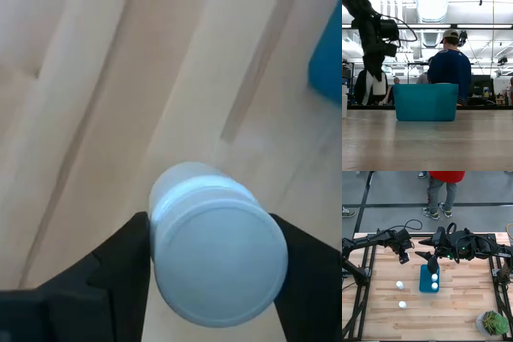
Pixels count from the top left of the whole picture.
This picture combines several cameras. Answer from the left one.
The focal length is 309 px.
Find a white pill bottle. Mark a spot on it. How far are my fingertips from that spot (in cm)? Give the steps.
Where the fingertips would meet: pixel (207, 227), depth ≈ 11.0 cm
White pill bottle: pixel (218, 251), depth ≈ 8.0 cm
Ahead = object depth − fingertip depth = 8.0 − 11.0 = -3.0 cm
Right of the fingertips ≈ 0.0 cm
Down from the fingertips ≈ 0.1 cm
Distance = √(ahead² + right² + down²) = √((-3.0)² + 0.0² + 0.1²) = 3.0 cm
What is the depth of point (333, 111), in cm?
24.7
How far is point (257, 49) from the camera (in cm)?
24.2
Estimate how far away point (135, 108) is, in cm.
24.2
